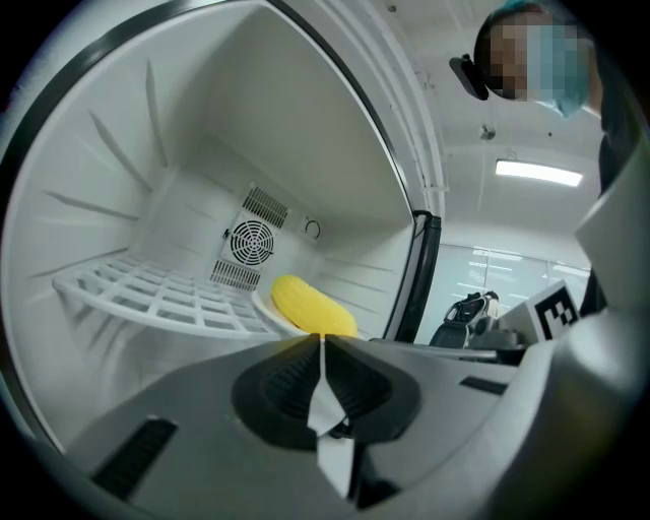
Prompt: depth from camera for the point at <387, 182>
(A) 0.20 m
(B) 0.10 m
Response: A

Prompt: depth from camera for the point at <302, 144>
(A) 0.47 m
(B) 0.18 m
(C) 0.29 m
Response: B

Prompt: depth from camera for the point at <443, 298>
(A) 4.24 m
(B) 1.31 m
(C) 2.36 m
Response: C

